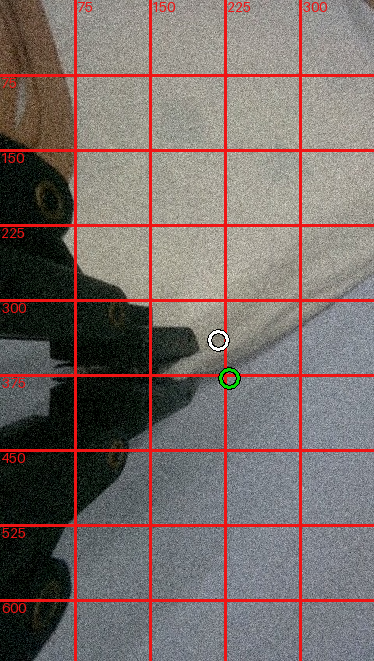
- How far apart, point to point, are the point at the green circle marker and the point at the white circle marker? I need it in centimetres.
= 2.4
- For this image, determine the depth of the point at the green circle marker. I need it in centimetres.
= 13.9
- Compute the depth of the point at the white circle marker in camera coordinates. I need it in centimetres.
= 12.3
